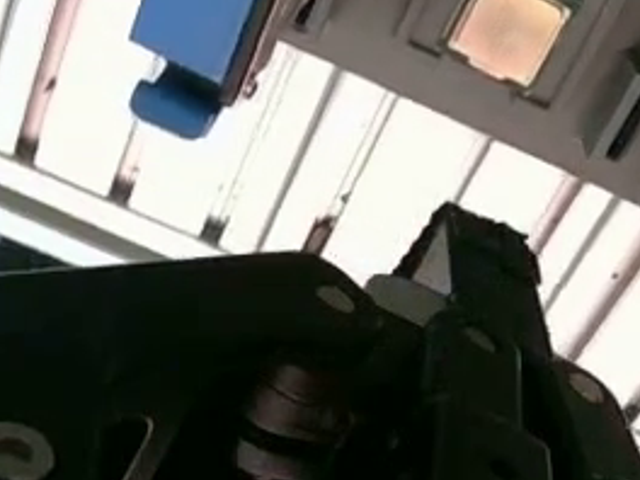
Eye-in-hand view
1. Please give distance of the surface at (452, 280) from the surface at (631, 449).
Roughly 4.0 cm in a straight line.
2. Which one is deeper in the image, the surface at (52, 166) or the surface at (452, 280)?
The surface at (52, 166) is farther.
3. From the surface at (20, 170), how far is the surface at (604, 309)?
24.7 cm or so.
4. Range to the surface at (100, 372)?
It's roughly 9.0 cm from the lens.
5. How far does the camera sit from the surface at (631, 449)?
Estimated at 12.1 cm.
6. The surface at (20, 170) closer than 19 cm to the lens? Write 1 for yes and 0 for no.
0
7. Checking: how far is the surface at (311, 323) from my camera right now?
The surface at (311, 323) sits about 11.0 cm away.
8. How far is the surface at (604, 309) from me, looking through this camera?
Around 39.7 cm.
